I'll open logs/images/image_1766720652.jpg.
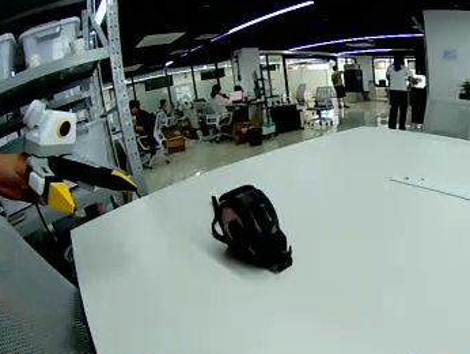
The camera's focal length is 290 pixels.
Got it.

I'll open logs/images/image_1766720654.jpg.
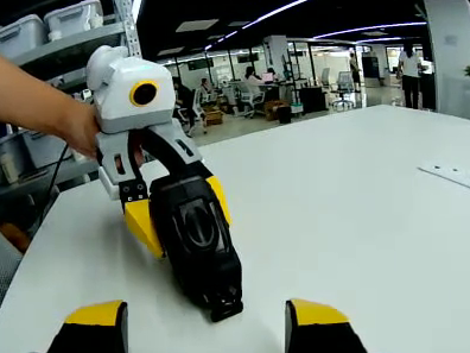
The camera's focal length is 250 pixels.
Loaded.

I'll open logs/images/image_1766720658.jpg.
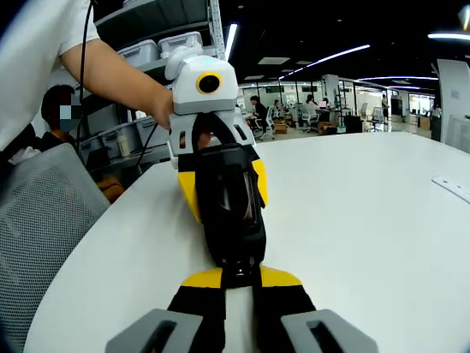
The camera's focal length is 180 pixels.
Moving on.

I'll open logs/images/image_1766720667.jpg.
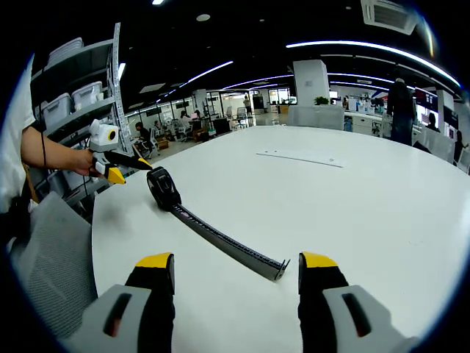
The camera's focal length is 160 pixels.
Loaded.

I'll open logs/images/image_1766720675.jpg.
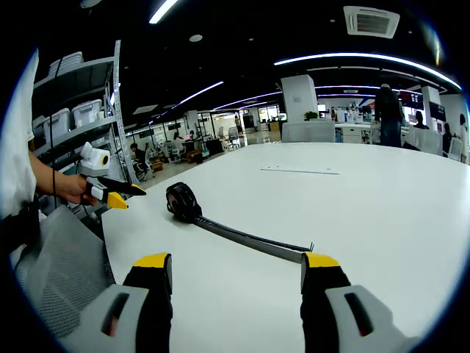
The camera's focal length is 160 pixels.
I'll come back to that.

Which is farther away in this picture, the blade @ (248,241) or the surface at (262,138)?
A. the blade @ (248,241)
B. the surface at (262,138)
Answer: B
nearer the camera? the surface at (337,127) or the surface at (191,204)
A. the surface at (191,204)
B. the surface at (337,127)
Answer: A
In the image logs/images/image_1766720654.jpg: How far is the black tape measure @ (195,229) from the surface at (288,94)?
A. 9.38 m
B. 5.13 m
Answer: B
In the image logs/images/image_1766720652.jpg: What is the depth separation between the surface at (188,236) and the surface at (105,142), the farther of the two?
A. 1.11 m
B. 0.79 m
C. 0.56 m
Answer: B
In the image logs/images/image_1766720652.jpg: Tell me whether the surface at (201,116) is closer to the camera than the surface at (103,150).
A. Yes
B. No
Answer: B
